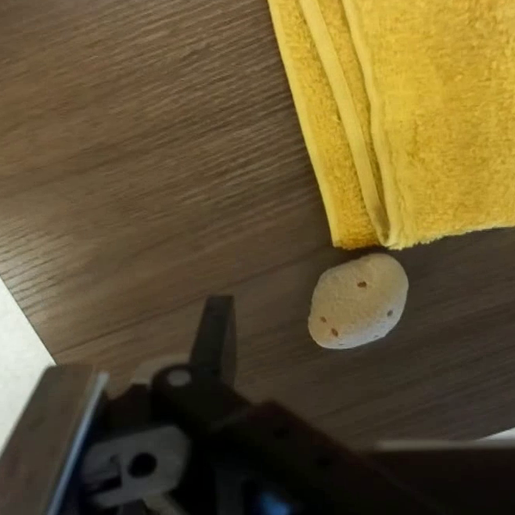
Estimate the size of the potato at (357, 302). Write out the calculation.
Actual size ≈ 5.5 cm
Edges: (308, 320), (408, 284)
Apparent size = √((408 - 308)² + (320 - 284)²) = 106 px
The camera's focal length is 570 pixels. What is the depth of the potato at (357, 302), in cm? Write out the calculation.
Distance = focal length × actual size / apparent size = 570 × 5.5 / 106 = 29.6 cm
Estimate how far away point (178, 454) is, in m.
0.105
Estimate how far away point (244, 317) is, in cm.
30.9
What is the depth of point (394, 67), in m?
0.254
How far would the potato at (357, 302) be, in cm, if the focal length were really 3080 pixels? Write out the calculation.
Distance = focal length × actual size / apparent size = 3080 × 5.5 / 106 = 159.8 cm
